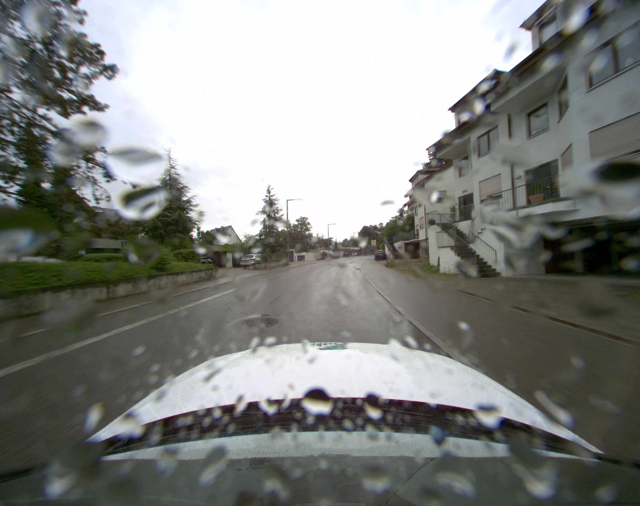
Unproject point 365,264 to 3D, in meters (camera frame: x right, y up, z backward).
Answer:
(5.11, -1.55, -29.63)

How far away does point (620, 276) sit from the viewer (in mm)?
9407

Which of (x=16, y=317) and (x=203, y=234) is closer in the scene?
(x=16, y=317)

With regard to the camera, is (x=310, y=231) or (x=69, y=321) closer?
(x=69, y=321)

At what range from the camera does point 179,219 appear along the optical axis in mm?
21085

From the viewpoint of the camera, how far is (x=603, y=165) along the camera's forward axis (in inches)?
322

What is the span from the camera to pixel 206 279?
44.0 ft

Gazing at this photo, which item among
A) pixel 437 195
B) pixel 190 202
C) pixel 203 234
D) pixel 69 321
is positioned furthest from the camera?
pixel 203 234

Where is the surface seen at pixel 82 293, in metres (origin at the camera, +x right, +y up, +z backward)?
(-7.05, -1.21, -6.98)

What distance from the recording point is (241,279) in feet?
47.7

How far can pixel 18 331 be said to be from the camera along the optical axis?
4.87 m

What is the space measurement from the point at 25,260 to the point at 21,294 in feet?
6.04

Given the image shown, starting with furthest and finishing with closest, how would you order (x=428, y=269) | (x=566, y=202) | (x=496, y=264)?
(x=428, y=269), (x=496, y=264), (x=566, y=202)

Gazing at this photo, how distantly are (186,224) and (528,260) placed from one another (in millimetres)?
24423

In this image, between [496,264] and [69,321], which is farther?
[496,264]

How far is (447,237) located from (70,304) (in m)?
18.1

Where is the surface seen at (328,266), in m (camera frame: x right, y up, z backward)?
(0.46, -1.71, -27.69)

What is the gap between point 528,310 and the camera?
209 inches

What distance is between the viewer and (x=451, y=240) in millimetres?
15642

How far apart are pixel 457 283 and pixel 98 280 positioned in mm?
12926

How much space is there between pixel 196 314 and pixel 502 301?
26.2 feet

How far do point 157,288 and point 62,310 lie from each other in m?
3.43

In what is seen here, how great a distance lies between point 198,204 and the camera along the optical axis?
22.4 metres
